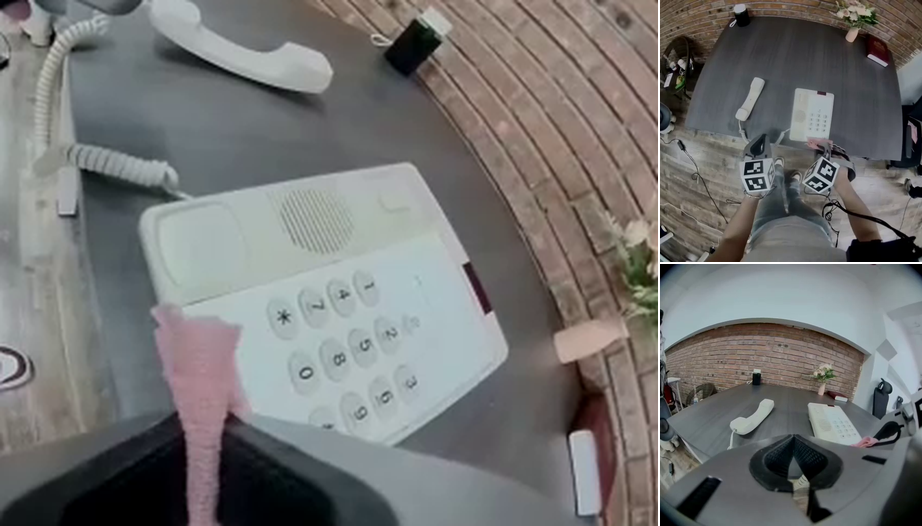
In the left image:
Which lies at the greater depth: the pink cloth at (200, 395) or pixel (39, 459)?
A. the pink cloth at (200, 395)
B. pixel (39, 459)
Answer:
A
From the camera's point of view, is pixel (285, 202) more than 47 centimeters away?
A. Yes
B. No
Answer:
B
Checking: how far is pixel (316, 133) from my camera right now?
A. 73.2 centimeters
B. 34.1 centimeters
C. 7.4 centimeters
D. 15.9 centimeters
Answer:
B
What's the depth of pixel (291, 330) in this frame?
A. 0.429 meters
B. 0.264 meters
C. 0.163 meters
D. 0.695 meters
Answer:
C
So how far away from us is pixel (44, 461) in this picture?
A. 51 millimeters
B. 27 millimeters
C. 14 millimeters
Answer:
A
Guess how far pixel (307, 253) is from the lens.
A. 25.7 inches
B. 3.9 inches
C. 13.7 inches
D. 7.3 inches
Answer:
D
